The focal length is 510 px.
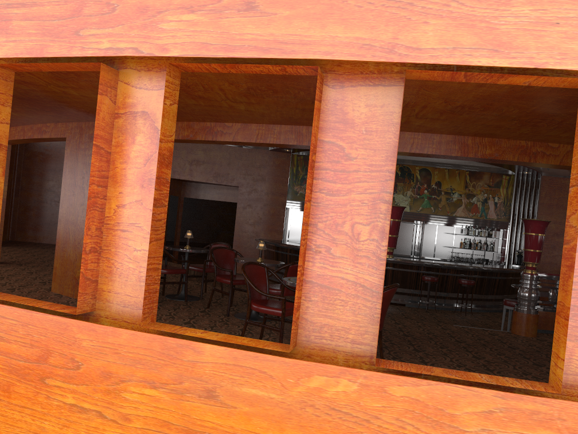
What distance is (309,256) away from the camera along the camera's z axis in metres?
2.69

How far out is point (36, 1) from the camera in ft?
9.81

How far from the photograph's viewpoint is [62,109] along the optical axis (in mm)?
5796

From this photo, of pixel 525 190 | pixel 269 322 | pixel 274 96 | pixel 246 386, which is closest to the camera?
pixel 246 386

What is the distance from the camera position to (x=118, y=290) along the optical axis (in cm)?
299

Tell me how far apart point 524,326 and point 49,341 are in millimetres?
6266

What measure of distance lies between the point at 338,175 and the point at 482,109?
1.80 m

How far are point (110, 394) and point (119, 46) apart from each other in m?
1.89

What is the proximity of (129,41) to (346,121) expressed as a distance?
1.25 meters

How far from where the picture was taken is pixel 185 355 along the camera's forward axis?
2.62 metres

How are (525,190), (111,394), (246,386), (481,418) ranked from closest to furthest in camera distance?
(481,418) → (246,386) → (111,394) → (525,190)

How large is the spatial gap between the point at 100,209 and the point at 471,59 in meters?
2.16

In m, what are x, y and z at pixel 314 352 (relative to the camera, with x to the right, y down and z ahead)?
(0.13, 0.71, 2.67)

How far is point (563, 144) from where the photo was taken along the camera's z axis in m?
4.84

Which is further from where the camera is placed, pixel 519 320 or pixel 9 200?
pixel 9 200

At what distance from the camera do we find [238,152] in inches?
567

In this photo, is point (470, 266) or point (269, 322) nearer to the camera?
point (269, 322)

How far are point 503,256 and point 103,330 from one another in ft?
44.1

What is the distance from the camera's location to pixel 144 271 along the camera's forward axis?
294cm

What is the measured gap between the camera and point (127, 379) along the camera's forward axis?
2703 millimetres

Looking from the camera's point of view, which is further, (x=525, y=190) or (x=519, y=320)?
(x=525, y=190)

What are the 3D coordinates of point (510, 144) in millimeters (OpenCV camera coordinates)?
(2114, -694, 4880)

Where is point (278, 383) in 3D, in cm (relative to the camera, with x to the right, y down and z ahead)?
(-5, 82, 248)
